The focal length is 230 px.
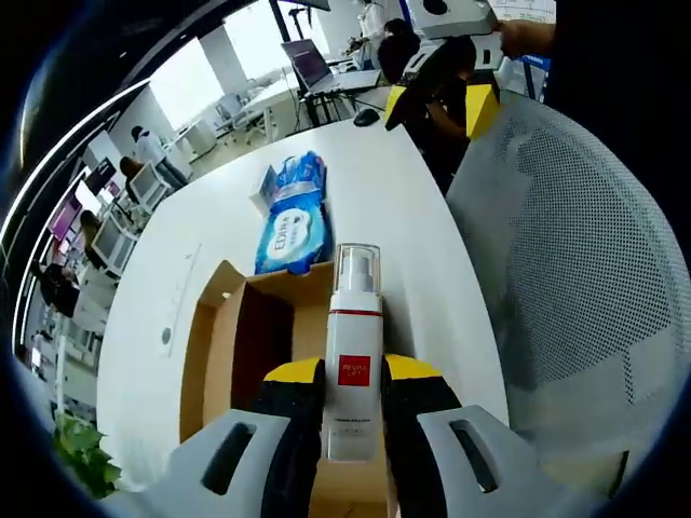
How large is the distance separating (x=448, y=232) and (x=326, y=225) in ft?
0.645

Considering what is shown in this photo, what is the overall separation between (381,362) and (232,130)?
15.167 ft

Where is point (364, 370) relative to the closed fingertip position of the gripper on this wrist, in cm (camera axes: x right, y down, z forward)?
(0.8, 0.3, -2.7)

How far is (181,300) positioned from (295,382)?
1.578ft

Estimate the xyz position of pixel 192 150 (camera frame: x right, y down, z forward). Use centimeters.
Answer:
(-324.8, -213.7, 338.5)

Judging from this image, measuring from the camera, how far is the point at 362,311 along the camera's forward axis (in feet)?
0.366

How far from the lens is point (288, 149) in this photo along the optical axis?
2.131 ft

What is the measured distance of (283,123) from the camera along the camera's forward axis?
2297 millimetres

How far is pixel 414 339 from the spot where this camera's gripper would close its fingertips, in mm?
163

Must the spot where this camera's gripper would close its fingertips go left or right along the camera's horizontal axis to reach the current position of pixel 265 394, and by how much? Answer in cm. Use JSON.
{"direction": "left", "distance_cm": 3.0}

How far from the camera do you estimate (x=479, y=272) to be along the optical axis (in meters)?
0.309

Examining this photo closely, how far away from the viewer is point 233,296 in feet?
0.906

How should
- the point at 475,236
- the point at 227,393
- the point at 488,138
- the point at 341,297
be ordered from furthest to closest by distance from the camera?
the point at 475,236
the point at 488,138
the point at 227,393
the point at 341,297

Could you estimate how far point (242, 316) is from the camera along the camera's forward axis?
0.763 ft

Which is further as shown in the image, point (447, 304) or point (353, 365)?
point (447, 304)

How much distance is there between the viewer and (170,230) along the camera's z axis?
1.988 ft

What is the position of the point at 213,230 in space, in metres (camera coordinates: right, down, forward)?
(-0.362, -0.067, 0.506)

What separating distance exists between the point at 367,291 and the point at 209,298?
30.6 centimetres

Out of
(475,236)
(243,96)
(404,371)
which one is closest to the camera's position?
(404,371)

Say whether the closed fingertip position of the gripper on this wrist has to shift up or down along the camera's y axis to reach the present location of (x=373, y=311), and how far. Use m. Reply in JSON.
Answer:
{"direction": "up", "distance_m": 0.023}

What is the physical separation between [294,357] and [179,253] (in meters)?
0.486

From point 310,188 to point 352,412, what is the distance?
0.402 meters

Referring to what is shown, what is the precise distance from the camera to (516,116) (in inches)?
7.72

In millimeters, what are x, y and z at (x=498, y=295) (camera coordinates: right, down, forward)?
(202, 54, 270)

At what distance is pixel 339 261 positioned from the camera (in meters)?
0.130

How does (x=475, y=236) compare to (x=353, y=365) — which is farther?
(x=475, y=236)

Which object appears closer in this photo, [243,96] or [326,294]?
[326,294]
